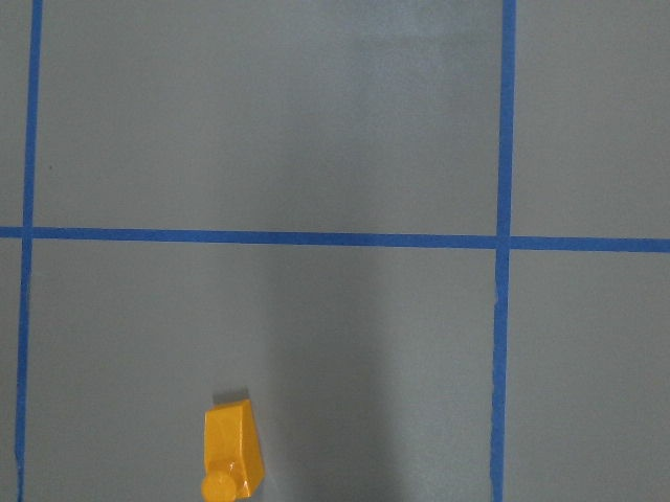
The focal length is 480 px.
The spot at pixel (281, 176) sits 395 millimeters from the camera.
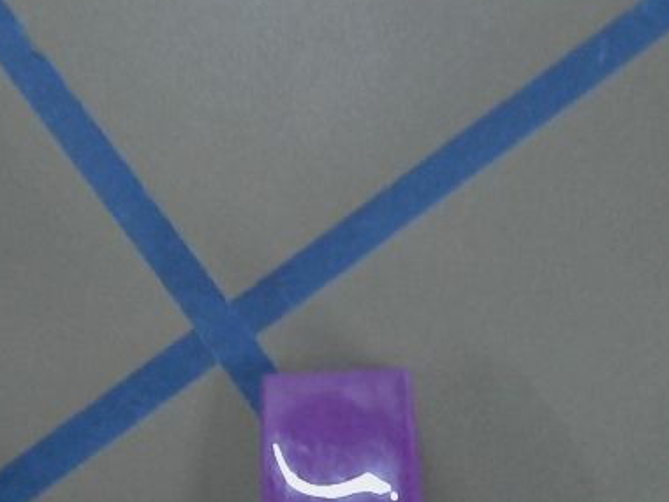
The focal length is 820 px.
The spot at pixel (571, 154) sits 220 millimeters from the camera.
